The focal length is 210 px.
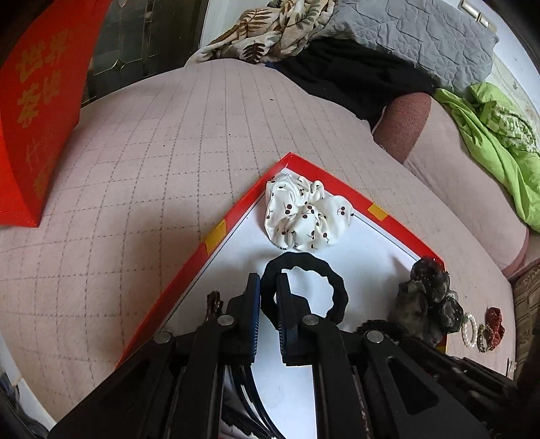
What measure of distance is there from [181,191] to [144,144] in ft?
0.33

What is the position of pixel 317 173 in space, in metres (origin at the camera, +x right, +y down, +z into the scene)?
(0.055, -0.059, 0.226)

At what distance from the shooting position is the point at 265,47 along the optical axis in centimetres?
42.8

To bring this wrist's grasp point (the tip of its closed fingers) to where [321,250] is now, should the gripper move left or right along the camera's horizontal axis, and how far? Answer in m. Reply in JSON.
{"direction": "right", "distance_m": 0.049}

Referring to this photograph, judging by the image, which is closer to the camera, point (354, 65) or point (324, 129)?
point (324, 129)

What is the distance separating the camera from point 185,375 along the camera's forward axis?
4.7 centimetres

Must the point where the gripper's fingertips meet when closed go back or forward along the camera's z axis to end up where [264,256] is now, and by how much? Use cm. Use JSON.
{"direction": "forward", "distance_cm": 3.8}

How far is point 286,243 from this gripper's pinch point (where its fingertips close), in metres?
0.04

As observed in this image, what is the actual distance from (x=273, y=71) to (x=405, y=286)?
594mm

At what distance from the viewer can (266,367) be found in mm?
119

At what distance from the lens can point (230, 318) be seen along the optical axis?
0.258 ft

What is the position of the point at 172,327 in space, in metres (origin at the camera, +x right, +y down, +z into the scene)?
(-0.066, 0.070, 0.119)

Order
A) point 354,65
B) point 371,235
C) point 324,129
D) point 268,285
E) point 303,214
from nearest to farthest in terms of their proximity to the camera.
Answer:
point 268,285
point 303,214
point 371,235
point 324,129
point 354,65

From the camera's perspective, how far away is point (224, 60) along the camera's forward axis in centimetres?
46.1

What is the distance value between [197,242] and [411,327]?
213mm

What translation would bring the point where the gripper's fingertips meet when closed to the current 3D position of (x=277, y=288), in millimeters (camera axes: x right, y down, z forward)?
(5, -1, -23)

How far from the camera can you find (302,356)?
0.07m

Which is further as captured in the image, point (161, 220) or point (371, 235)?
point (371, 235)

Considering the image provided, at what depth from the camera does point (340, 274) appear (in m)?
0.18

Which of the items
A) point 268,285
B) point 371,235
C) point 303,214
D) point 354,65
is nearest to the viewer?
point 268,285

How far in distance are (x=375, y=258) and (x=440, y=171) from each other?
422mm

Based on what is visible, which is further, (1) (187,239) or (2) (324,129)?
(2) (324,129)

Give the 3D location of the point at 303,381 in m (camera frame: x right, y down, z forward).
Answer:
(0.025, 0.112, 0.117)

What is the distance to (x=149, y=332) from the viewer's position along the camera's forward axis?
103 millimetres

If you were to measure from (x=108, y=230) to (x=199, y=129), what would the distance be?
0.18m

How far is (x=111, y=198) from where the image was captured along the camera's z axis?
16.1cm

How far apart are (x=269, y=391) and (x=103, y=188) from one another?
0.782 feet
